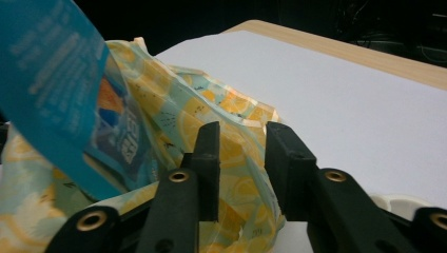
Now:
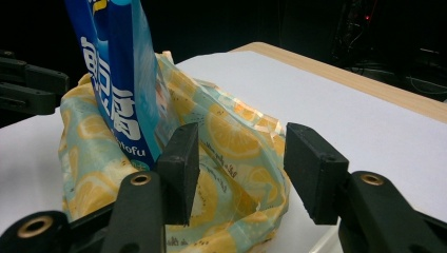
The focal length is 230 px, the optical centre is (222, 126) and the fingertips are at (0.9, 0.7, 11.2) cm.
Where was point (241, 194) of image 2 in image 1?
[226, 209]
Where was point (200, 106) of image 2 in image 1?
[173, 103]
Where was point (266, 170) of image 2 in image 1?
[254, 181]
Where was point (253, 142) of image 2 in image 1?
[237, 148]
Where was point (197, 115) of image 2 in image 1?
[167, 115]
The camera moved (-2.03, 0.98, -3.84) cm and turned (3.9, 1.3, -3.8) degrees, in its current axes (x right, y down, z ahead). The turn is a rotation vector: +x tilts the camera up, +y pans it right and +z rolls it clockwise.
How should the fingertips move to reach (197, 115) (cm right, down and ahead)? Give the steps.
Match in image 1: (167, 115)
Lens distortion: small
Without the rotation = (167, 115) rotated by (-3.9, -1.3, 3.8) degrees = (162, 127)
Parallax in x = 162 - 197 = -35 px
Pixels from centre = 162 - 222 = -60 px
Depth = (focal length × move right - pixels from centre × move ahead) / parallax = (230 × (-2.03) - (-60) × (-3.84)) / (-35) = (-466.9 - 230.4) / (-35) = -697.3 / (-35) = 19.9 cm
Right of the camera = (x - centre x) × depth / focal length = (197 - 222) × 19.9 / 230 = -2.2 cm
Down from the camera = (y - centre y) × depth / focal length = (115 - 126) × 19.9 / 230 = -1.0 cm
Offset = (right, down, depth) - fingertips = (-2.2, -1.0, 19.9) - (0.9, 0.7, 11.2) = (-3.1, -1.7, 8.7) cm
Is that point where the fingertips would close? no
